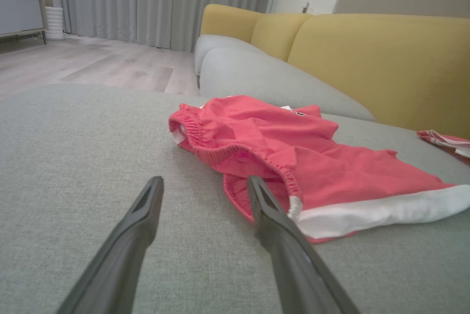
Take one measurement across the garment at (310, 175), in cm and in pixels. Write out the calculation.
Physical span ≈ 25.9 cm
Opposite edges: (177, 111), (406, 222)
Span in the image = √((406 - 177)² + (222 - 111)²) = 254 px
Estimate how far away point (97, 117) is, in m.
0.296
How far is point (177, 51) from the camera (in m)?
3.393
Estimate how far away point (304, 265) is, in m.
0.063
